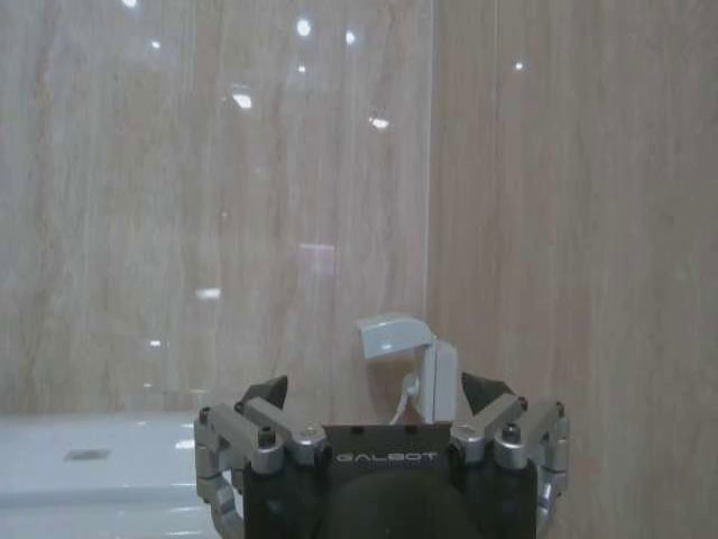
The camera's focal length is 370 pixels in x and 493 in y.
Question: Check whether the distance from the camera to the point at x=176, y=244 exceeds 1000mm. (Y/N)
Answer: N

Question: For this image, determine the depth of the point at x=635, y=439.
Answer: about 229mm

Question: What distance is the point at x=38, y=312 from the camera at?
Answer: about 518mm

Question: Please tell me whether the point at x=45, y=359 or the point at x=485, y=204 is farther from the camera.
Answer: the point at x=45, y=359

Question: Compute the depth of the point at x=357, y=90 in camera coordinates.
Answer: about 631mm

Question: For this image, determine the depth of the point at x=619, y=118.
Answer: about 249mm

